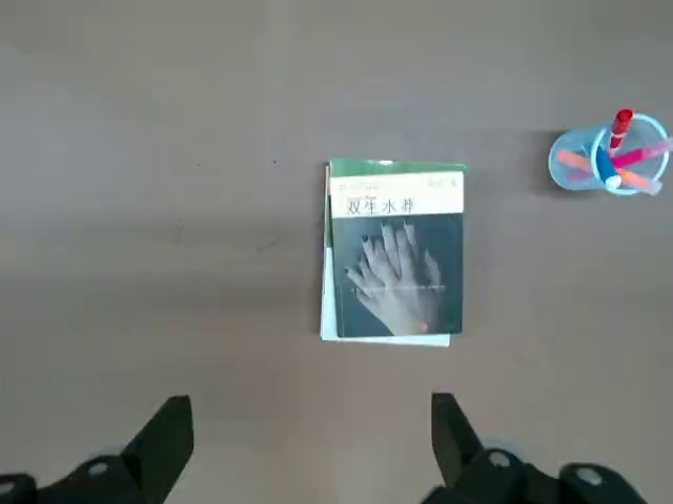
Q1. Distance of the thicker green-and-white book at (328, 306) from the gripper fingertips, in mm? Tell me briefly.
A1. My estimate: 388 millimetres.

